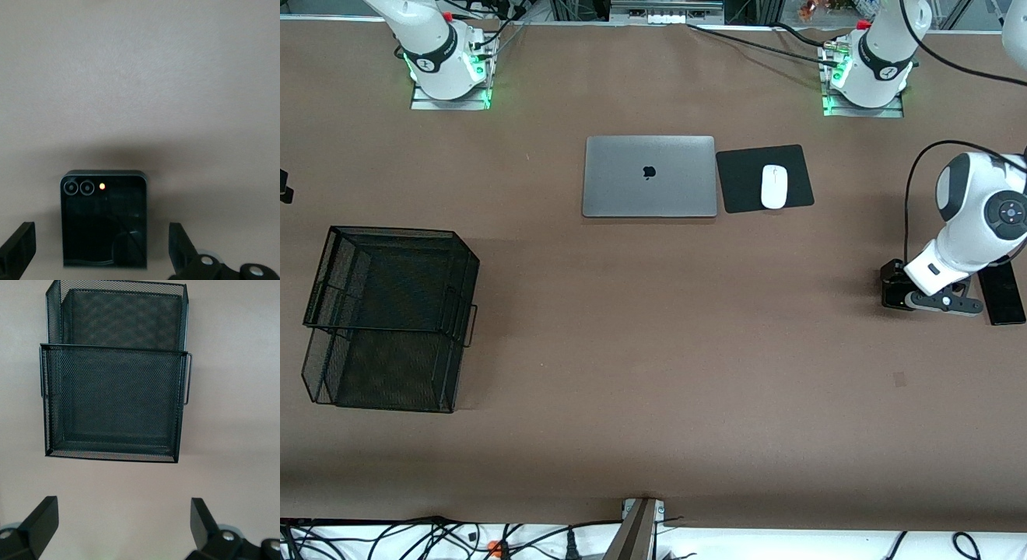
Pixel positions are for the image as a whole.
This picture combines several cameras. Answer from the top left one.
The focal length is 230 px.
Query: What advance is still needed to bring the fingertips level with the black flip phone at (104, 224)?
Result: 0.008m
